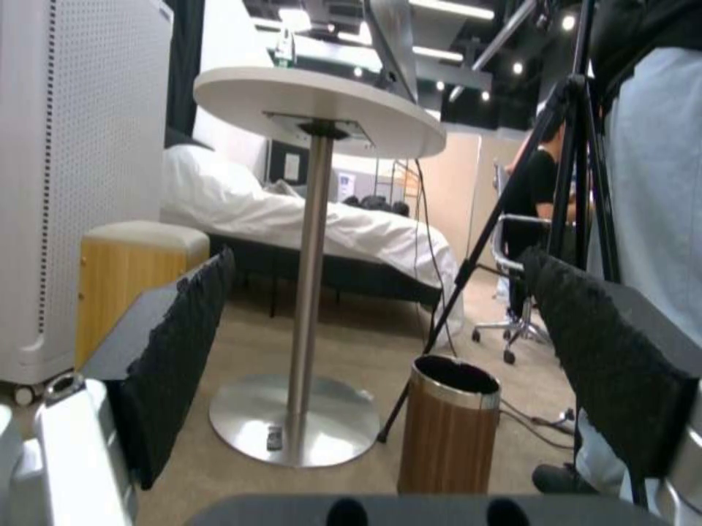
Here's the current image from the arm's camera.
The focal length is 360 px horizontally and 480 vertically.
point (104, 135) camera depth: 105.4 centimeters
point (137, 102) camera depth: 116.0 centimeters
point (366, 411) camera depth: 117.9 centimeters
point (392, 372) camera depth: 156.4 centimeters
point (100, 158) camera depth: 105.4 centimeters
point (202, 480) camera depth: 79.7 centimeters
